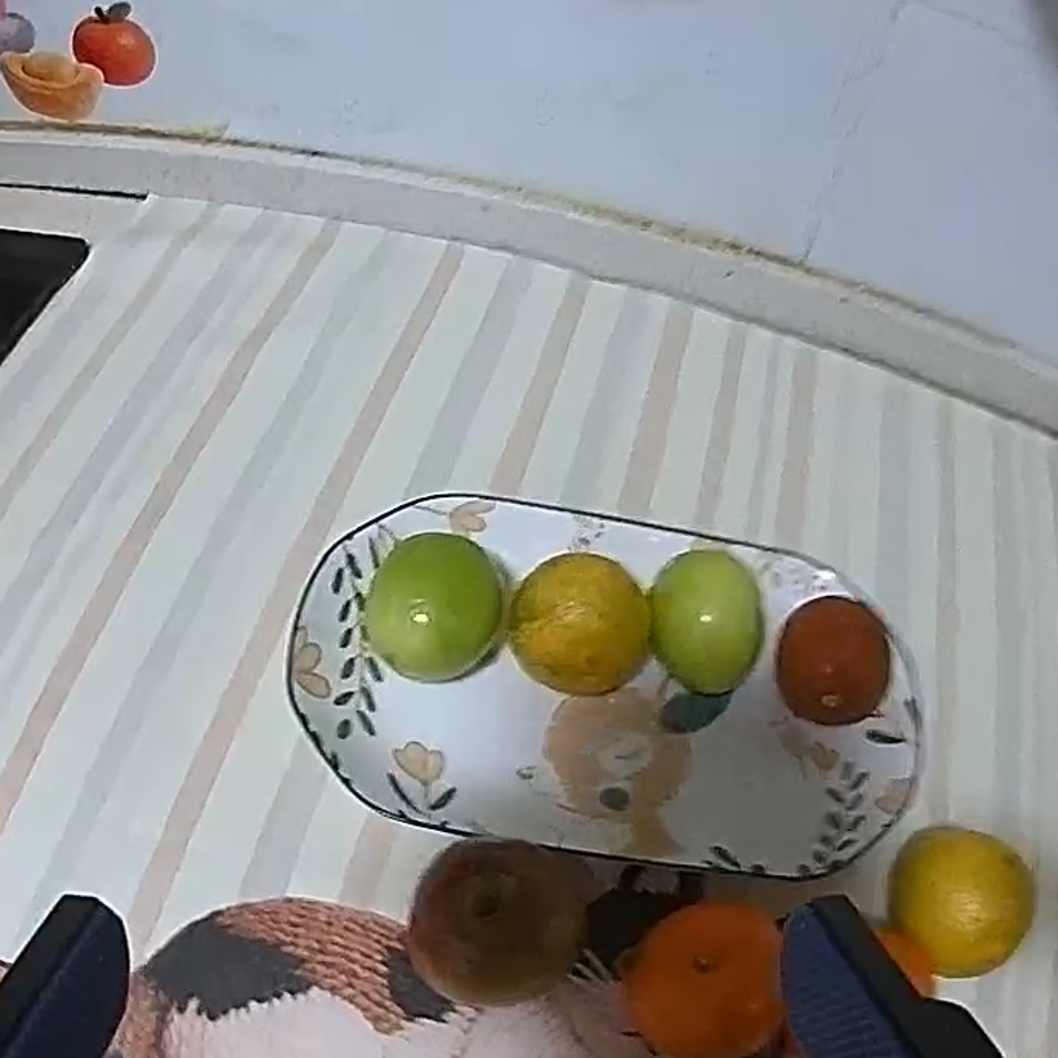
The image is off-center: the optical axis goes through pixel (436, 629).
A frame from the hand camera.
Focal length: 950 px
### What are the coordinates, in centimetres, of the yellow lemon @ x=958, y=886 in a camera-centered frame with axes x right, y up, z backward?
[20.1, -9.5, -32.5]

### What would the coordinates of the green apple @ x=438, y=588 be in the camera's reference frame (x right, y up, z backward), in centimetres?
[-0.4, 2.2, -37.0]

